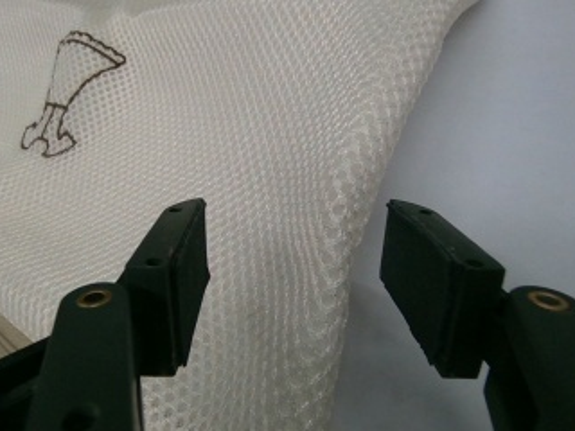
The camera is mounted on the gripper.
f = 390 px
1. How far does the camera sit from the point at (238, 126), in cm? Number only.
17.7
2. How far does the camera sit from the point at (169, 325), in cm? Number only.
7.2
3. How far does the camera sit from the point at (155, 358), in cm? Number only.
7.4
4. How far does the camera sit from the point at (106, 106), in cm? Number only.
21.3
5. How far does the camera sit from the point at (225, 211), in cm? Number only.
16.0
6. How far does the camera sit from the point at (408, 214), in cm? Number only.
9.0
